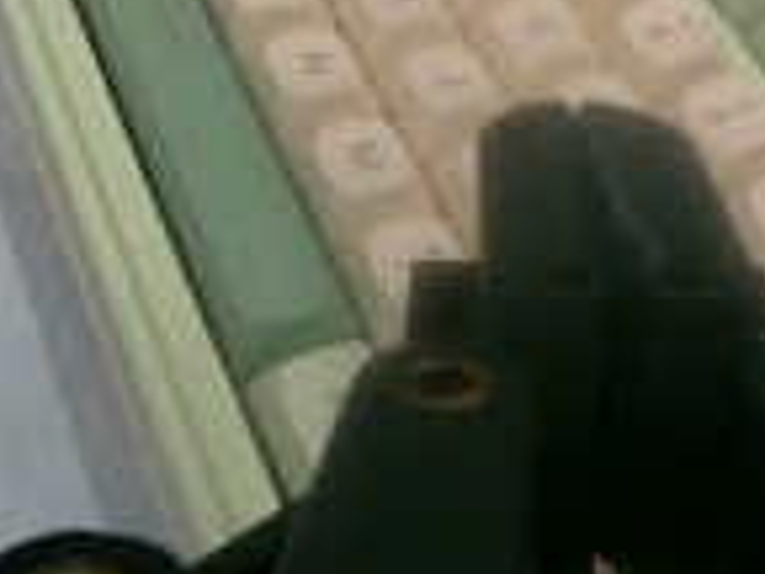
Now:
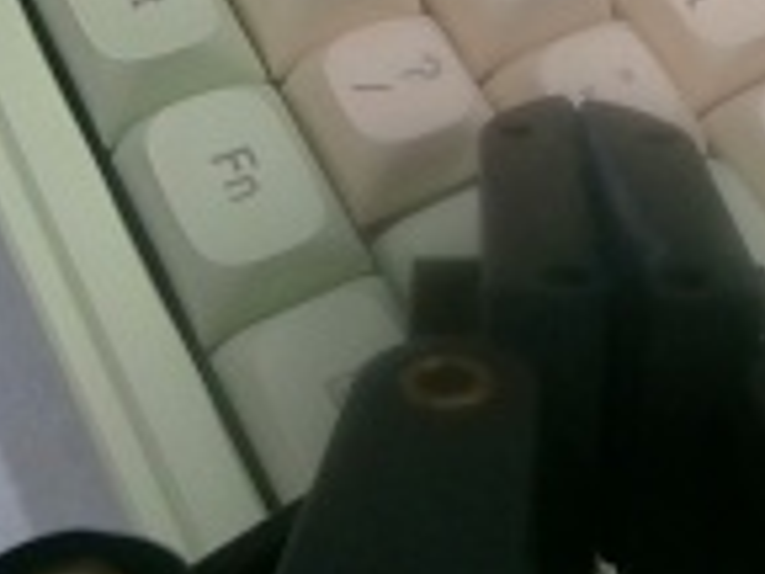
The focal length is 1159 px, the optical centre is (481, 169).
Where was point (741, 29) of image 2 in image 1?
out of view
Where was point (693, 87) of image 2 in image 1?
out of view
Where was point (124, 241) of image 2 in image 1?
out of view
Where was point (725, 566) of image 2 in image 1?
on the gripper
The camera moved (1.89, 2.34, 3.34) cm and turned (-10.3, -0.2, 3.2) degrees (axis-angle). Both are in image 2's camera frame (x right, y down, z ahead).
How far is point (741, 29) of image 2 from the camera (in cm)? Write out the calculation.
Same point in image 1: out of view, so can't triangulate
Depth ≈ 12.2 cm
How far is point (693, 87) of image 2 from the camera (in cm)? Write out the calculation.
Same point in image 1: out of view, so can't triangulate
Depth ≈ 12.2 cm
